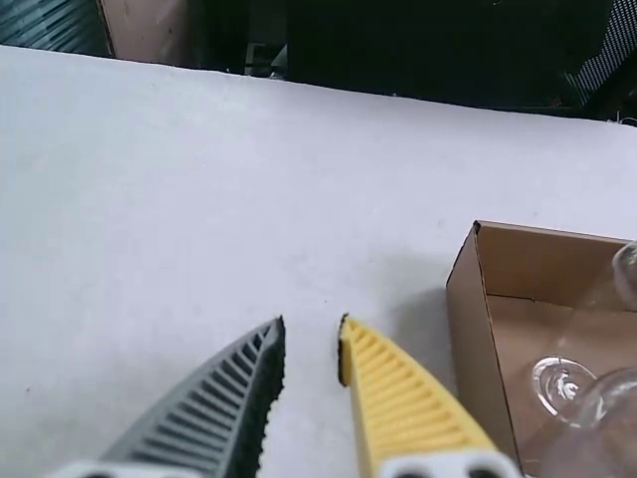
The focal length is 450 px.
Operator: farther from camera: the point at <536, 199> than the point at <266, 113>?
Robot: no
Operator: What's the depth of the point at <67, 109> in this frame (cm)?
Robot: The point at <67, 109> is at a depth of 36.5 cm.
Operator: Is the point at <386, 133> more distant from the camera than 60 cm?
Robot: no
